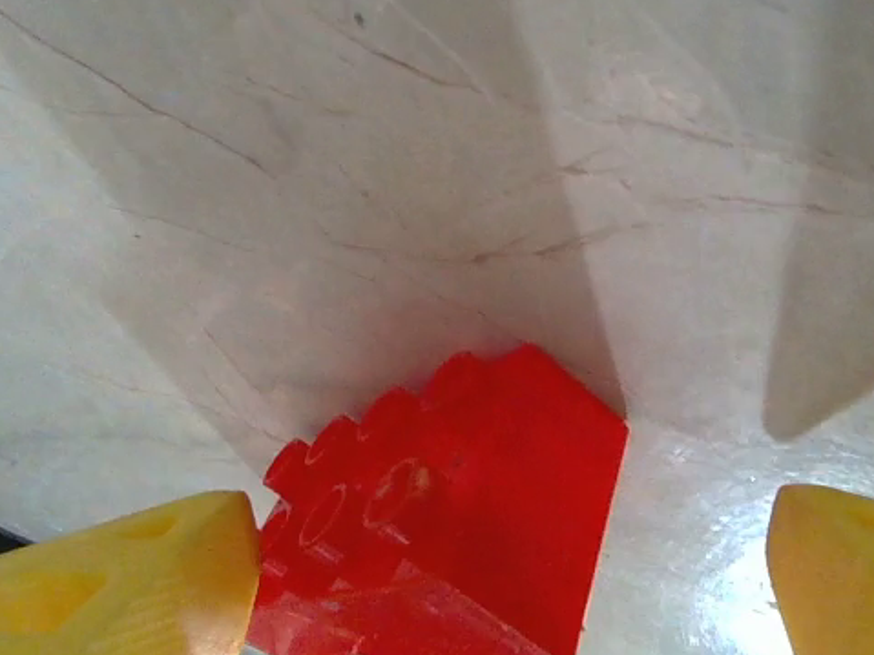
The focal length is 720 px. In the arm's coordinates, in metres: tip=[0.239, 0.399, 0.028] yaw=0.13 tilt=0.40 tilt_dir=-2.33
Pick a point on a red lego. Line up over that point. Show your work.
Red lego: pixel (431, 535)
Going straight down, the gripper lands at: (510, 524)
Offset right in the image ~ -0.005 m
Offset up in the image ~ 0.015 m
Image right, in the arm's axes = (cos(yaw), sin(yaw)) = (cos(0.13), sin(0.13)) = (0.992, 0.130)
Image up, in the arm's axes = (-sin(yaw), cos(yaw)) = (-0.130, 0.992)
Move = offset right * image right + offset up * image up = -0.005 * (0.992, 0.130) + 0.015 * (-0.130, 0.992) = (-0.007, 0.014) m
New position = tip + move = (0.239, 0.399) + (-0.007, 0.014) = (0.232, 0.413) m
Length of the move = sqrt((-0.007)**2 + 0.014**2) = 0.016 m
Lined up already (within 0.02 m)? 0.016 < 0.02, so yes
